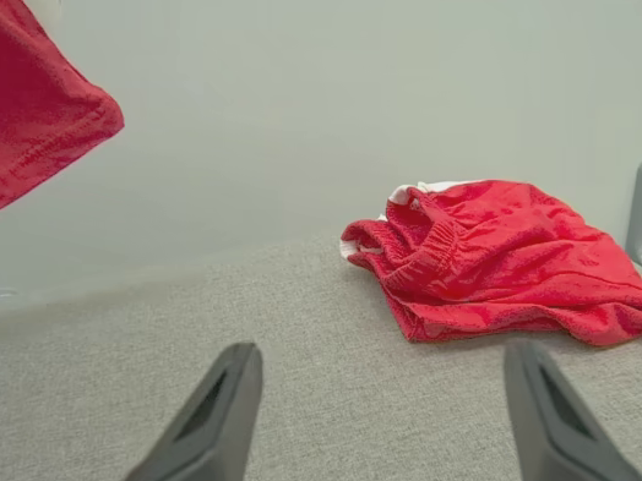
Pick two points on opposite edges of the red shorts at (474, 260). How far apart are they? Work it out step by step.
True span ≈ 17.9 cm
Opposite edges: (342, 257), (636, 265)
Apparent span = sqrt((636 - 342)^2 + (265 - 257)^2) = 294 px
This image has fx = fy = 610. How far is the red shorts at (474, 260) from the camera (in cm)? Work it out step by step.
Distance from the camera = focal length * true span / apparent span = 610 * 17.9 / 294 = 37.1 cm
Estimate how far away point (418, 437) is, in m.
0.277
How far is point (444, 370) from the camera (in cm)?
31.7
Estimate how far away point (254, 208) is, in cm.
79.3
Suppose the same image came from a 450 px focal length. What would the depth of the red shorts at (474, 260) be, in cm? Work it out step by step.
Distance from the camera = focal length * true span / apparent span = 450 * 17.9 / 294 = 27.4 cm
